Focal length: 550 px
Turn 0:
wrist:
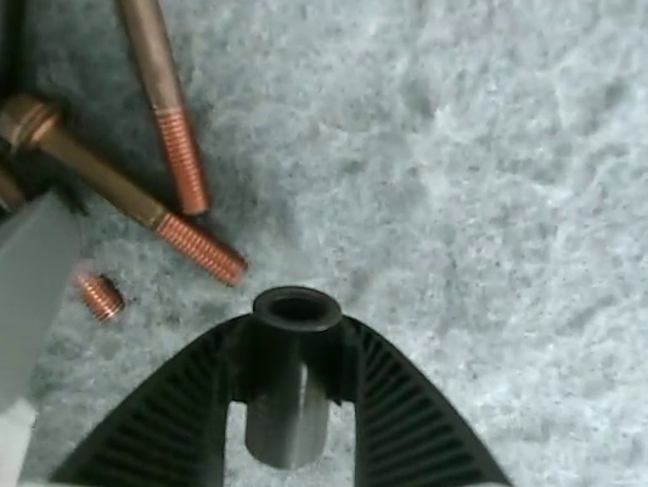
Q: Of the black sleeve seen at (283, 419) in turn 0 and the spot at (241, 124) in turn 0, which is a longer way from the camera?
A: The spot at (241, 124) in turn 0.
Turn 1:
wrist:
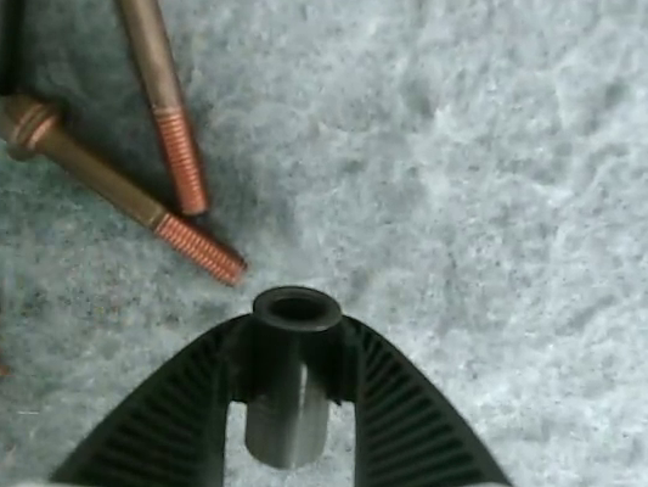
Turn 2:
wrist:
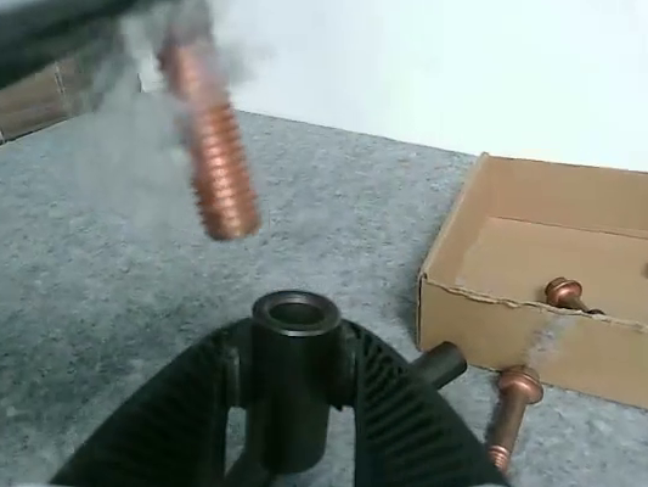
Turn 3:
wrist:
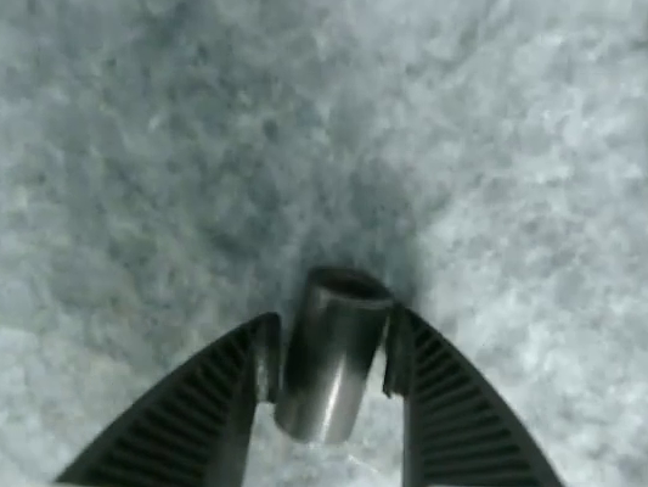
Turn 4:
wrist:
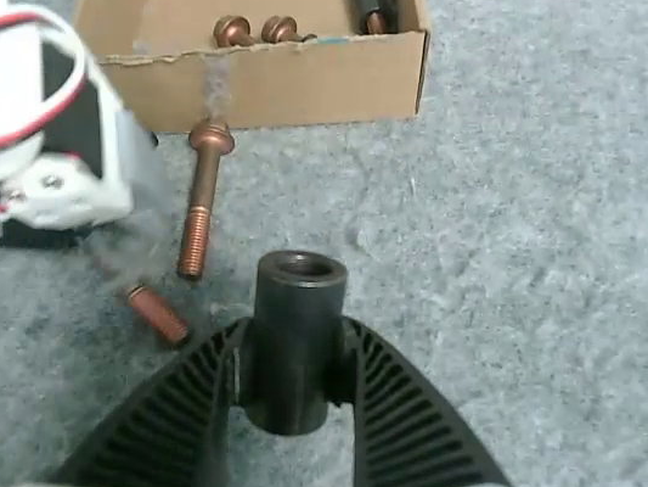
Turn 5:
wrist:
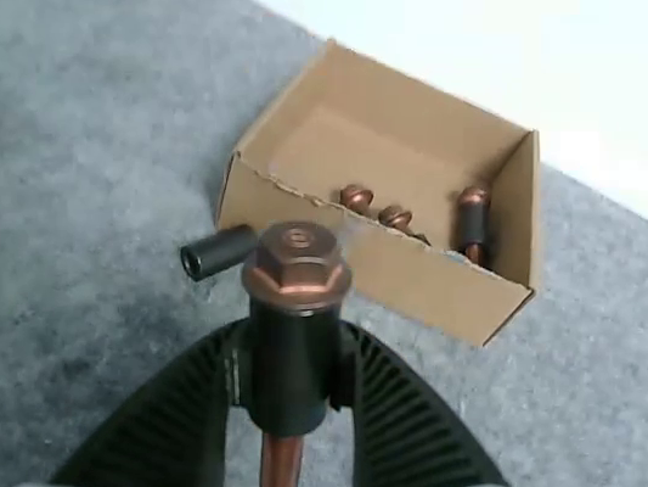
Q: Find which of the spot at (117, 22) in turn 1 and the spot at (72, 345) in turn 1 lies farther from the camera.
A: The spot at (72, 345) in turn 1.
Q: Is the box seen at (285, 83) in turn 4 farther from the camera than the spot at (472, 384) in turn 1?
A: Yep.
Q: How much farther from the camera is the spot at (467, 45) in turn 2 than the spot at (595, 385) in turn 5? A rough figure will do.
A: 17 centimeters.
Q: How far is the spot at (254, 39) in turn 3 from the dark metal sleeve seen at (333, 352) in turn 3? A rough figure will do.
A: 6 centimeters.
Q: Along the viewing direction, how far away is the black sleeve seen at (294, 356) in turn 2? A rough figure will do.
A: 11 centimeters.
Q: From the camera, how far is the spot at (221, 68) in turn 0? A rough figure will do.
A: 15 centimeters.
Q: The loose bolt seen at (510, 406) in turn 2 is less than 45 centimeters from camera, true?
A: Yep.
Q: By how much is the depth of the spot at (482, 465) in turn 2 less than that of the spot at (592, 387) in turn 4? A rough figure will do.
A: 11 centimeters.
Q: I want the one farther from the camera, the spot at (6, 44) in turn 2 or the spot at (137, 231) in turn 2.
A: The spot at (137, 231) in turn 2.
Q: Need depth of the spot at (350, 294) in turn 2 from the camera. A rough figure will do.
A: 34 centimeters.
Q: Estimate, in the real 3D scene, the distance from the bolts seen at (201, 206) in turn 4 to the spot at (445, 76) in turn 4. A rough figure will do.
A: 14 centimeters.
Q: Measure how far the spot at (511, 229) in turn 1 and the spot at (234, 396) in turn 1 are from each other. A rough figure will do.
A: 9 centimeters.
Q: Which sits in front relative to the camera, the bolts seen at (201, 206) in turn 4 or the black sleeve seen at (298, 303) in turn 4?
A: The black sleeve.
